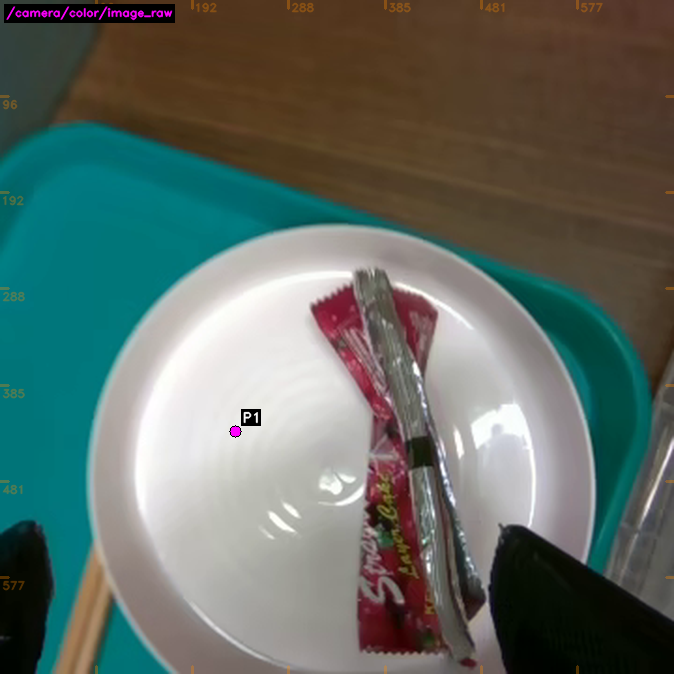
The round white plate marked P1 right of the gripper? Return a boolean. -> False
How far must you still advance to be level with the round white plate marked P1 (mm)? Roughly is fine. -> 140 millimetres
